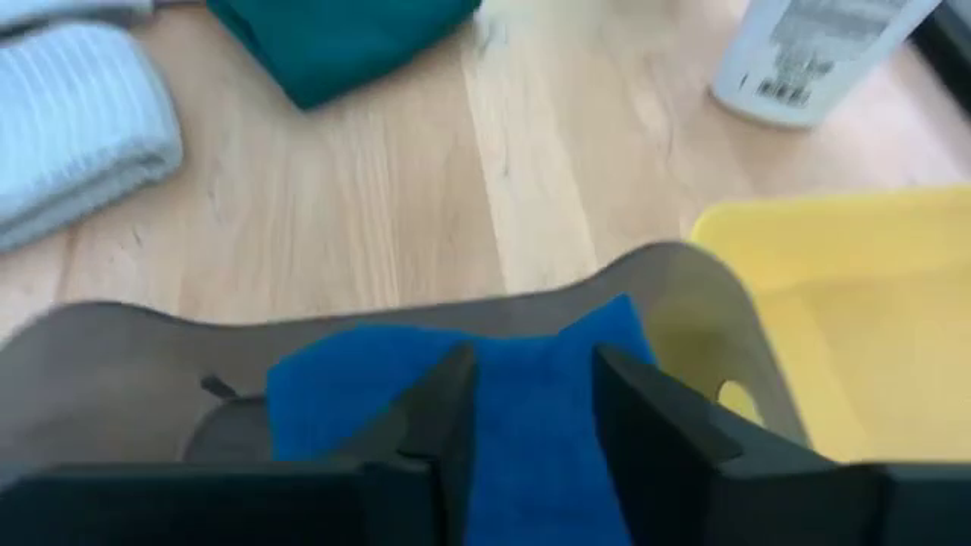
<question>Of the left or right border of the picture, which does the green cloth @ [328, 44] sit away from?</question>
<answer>Right</answer>
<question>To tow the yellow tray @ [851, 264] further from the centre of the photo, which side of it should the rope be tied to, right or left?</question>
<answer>Right</answer>
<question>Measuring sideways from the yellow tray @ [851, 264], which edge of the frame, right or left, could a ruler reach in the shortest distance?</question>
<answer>Right</answer>
